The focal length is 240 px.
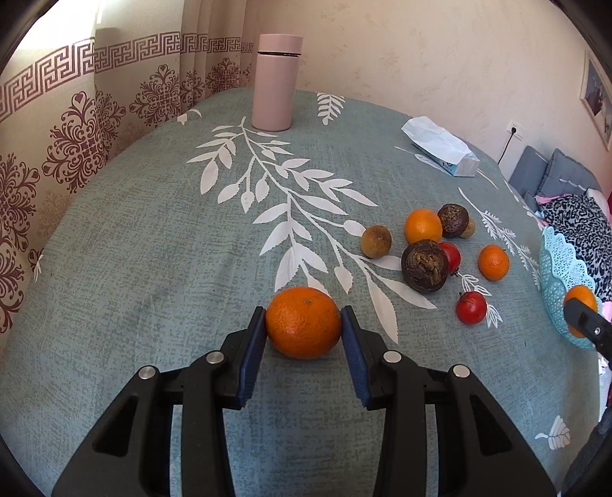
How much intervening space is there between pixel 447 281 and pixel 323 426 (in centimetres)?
16.1

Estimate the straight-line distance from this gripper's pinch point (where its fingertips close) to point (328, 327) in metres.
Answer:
0.03

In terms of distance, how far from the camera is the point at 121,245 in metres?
0.14

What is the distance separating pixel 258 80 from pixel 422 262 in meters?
0.32

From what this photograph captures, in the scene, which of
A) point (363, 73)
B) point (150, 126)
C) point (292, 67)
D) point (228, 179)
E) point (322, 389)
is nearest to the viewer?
point (322, 389)

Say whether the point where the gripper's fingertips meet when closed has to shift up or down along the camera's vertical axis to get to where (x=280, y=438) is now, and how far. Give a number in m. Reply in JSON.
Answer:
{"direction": "down", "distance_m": 0.059}

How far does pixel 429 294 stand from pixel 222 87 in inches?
29.82

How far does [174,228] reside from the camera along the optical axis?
0.551 feet

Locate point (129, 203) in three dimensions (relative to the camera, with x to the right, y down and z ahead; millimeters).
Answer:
(-155, -43, 165)

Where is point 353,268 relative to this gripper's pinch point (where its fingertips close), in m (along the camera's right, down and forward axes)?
(0.039, -0.023, 0.047)

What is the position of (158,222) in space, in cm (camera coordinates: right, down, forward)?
(-11.8, -2.5, 16.6)

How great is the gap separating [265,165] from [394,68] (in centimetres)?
102.0

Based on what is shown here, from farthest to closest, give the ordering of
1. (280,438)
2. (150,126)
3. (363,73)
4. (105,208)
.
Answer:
(363,73), (150,126), (105,208), (280,438)

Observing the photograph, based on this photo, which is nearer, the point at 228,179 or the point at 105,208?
the point at 105,208

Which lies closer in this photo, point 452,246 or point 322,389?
point 322,389

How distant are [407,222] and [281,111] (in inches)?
10.11

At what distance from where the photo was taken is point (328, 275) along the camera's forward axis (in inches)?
6.66

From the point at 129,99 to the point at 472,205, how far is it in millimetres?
623

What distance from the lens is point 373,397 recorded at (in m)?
0.06

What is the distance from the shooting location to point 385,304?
15.9 cm

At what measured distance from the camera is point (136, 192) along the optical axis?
0.577 feet

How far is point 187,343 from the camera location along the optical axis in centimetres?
11.6

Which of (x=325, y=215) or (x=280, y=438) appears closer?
(x=280, y=438)

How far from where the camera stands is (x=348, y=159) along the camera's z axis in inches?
11.37

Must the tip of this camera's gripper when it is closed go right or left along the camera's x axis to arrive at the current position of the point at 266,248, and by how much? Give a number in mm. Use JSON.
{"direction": "left", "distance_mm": 27}

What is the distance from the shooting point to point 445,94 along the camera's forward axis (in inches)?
32.33

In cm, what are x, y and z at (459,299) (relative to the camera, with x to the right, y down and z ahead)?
(12.9, 3.8, 16.1)
